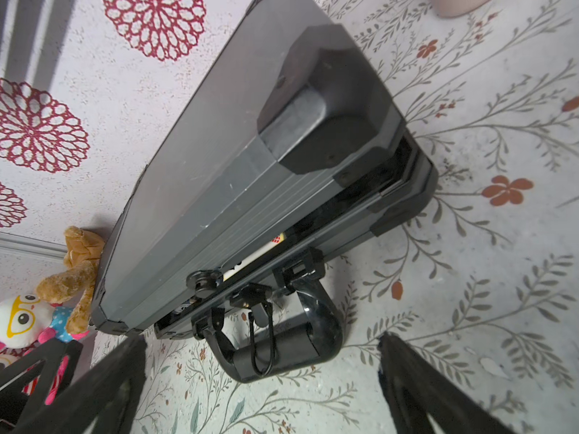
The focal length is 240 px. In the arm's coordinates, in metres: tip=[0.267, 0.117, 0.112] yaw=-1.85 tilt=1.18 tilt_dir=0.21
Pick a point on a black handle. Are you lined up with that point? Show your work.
Black handle: at (279, 349)
Going straight down, the gripper lands at: (386, 353)
Error right in the image ≈ -0.071 m
Error up in the image ≈ 0.001 m
Image right, in the arm's axes = (cos(yaw), sin(yaw)) = (cos(-1.85), sin(-1.85)) = (-0.276, -0.961)
Image up, in the arm's axes = (-sin(yaw), cos(yaw)) = (0.961, -0.276)
Move = error right × image right + error up × image up = -0.071 × (-0.276, -0.961) + 0.001 × (0.961, -0.276) = (0.021, 0.068) m
Goal = tip + move = (0.267, 0.117) + (0.021, 0.068) = (0.288, 0.185) m
Distance to move = √(0.021² + 0.068²) = 0.071 m
Lined up (within 0.02 m)? 0.071 ≥ 0.02, so no
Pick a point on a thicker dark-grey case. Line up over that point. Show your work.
Thicker dark-grey case: at (219, 157)
Going straight down, the gripper lands at: (386, 353)
Error right in the image ≈ -0.016 m
Error up in the image ≈ 0.087 m
Image right, in the arm's axes = (cos(yaw), sin(yaw)) = (cos(-1.85), sin(-1.85)) = (-0.276, -0.961)
Image up, in the arm's axes = (-sin(yaw), cos(yaw)) = (0.961, -0.276)
Move = error right × image right + error up × image up = -0.016 × (-0.276, -0.961) + 0.087 × (0.961, -0.276) = (0.088, -0.009) m
Goal = tip + move = (0.267, 0.117) + (0.088, -0.009) = (0.355, 0.108) m
Distance to move = √(0.088² + (-0.009)²) = 0.088 m
Lined up before the move (within 0.02 m)? 0.088 ≥ 0.02, so no
